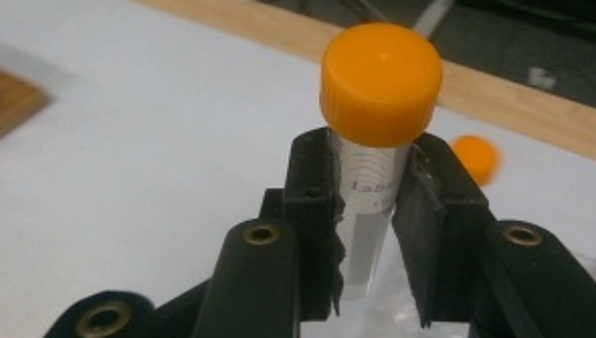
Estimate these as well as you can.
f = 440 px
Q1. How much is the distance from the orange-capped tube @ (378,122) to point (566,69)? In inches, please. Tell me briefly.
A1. About 65.1 in apart.

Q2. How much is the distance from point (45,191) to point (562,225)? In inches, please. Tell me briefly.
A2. About 14.0 in apart.

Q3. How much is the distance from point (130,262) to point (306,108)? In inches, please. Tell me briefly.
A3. About 7.0 in apart.

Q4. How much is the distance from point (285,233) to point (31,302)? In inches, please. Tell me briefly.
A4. About 9.8 in apart.

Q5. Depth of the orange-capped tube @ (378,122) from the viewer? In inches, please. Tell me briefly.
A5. Maybe 2.3 in.

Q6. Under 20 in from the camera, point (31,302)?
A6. Yes

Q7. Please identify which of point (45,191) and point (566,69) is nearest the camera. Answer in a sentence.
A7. It's point (45,191).

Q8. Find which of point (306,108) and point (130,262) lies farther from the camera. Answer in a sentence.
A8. Point (306,108) is the farther one.

